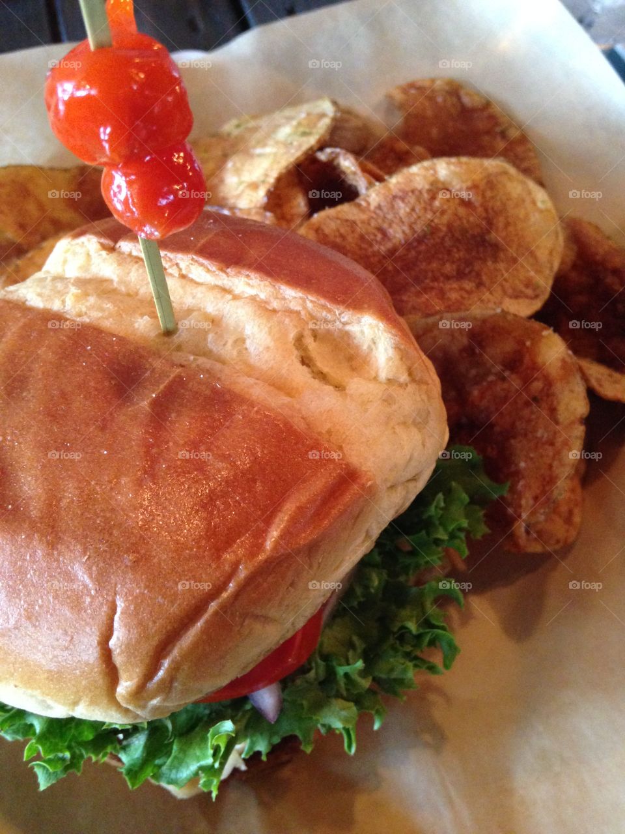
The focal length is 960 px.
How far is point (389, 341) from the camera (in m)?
0.187
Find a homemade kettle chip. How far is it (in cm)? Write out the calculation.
Position in the image: (450, 237)
Endpoints: (305, 224), (560, 247)
Apparent span = √((560 - 305)² + (247 - 224)²) = 256 px
Actual span ≈ 6.6 cm
Distance = focal length · actual span / apparent span = 960 · 6.6 / 256 = 24.8 cm
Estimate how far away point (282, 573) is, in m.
0.168
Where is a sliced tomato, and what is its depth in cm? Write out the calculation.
Position in the image: (274, 663)
Endpoints: (202, 702), (323, 616)
Apparent span = √((323 - 202)² + (702 - 616)²) = 148 px
Actual span ≈ 3.1 cm
Distance = focal length · actual span / apparent span = 960 · 3.1 / 148 = 20.1 cm
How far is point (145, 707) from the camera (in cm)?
16.8
